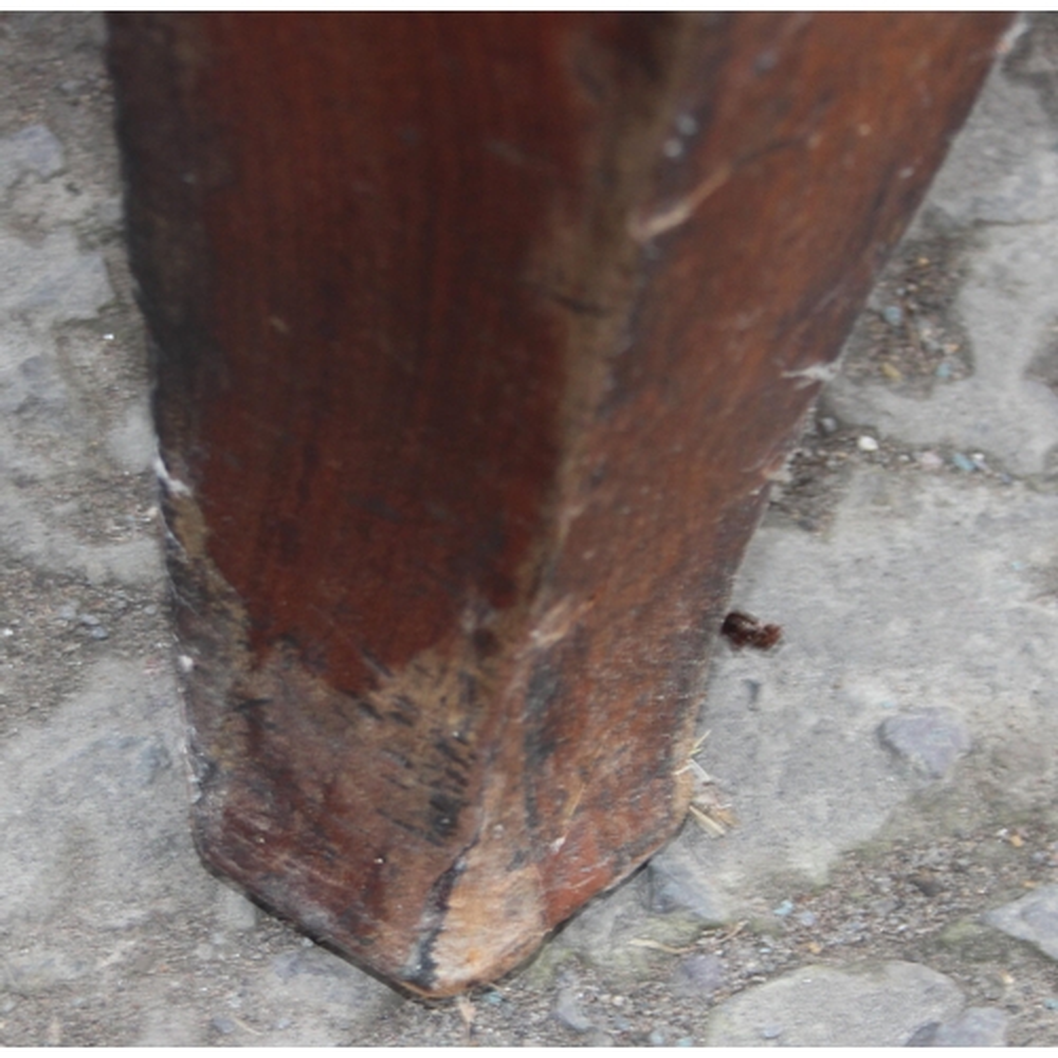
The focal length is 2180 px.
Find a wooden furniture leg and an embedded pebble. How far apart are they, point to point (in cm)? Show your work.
Wooden furniture leg: pixel (491, 420), depth: about 21.7 cm
Embedded pebble: pixel (836, 1008), depth: about 29.4 cm
Difference across the image: about 8.8 cm
Depth difference = 29.4 - 21.7 = 7.7 cm
Total distance = sqrt(difference across the image^2 + depth difference^2) = sqrt(8.8^2 + 7.7^2) = 11.7 cm
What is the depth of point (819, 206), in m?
0.21
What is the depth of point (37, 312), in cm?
37.1
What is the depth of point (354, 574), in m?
0.24
